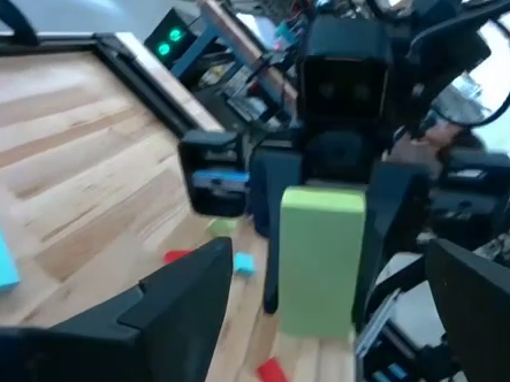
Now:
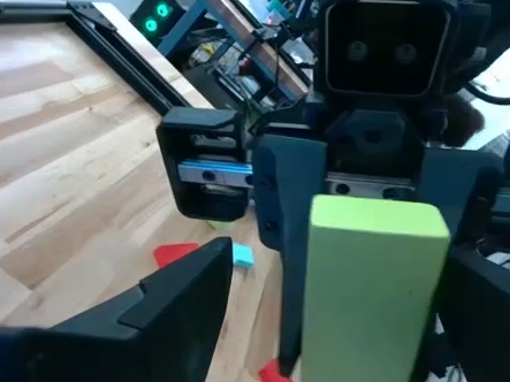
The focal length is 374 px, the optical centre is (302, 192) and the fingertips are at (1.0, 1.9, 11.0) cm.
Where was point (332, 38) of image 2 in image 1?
[306, 82]
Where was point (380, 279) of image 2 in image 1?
[329, 247]
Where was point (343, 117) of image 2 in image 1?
[317, 138]
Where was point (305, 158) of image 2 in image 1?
[287, 167]
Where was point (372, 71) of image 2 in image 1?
[338, 104]
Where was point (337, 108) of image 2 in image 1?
[313, 131]
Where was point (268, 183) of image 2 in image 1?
[260, 187]
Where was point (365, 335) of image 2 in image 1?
[322, 288]
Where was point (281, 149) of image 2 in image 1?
[270, 160]
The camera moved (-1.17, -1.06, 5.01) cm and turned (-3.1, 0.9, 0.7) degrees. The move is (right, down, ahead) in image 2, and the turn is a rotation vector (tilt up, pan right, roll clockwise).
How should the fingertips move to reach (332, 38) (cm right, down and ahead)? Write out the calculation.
Same point in image 1: (306, 82)
Lens distortion: small
Corrected for the turn = (306, 82) rotated by (3.1, -0.9, -0.7) degrees = (299, 60)
Shift in x = 299 - 332 = -33 px
Pixels from centre = 299 - 302 = -3 px
Depth = (focal length · move right - pixels from centre · move ahead) / shift = (374 · (-1.17) - (-3) · 5.01) / (-33) = (-437.58 - (-15.03)) / (-33) = -422.55 / (-33) = 12.8 cm
Right of the camera = (x - centre x) · depth / focal length = (332 - 302) · 12.8 / 374 = 1.0 cm
Down from the camera = (y - centre y) · depth / focal length = (38 - 192) · 12.8 / 374 = -5.3 cm
From the fingertips = (right, down, depth) - fingertips = (1.0, -5.3, 12.8) - (1.0, 1.9, 11.0) = (0.0, -7.2, 1.8) cm
Between the fingers? no
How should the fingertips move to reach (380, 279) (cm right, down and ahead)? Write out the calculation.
Same point in image 1: (329, 247)
Lens distortion: small
Corrected for the turn = (329, 247) rotated by (3.1, -0.9, -0.7) degrees = (323, 226)
Shift in x = 323 - 380 = -57 px
Pixels from centre = 323 - 302 = 21 px
Depth = (focal length · move right - pixels from centre · move ahead) / shift = (374 · (-1.17) - 21 · 5.01) / (-57) = (-437.58 - 105.21) / (-57) = -542.79 / (-57) = 9.5 cm
Right of the camera = (x - centre x) · depth / focal length = (380 - 302) · 9.5 / 374 = 2.0 cm
Down from the camera = (y - centre y) · depth / focal length = (279 - 192) · 9.5 / 374 = 2.2 cm
From the fingertips = (right, down, depth) - fingertips = (2.0, 2.2, 9.5) - (1.0, 1.9, 11.0) = (1.0, 0.3, -1.5) cm
Between the fingers? yes
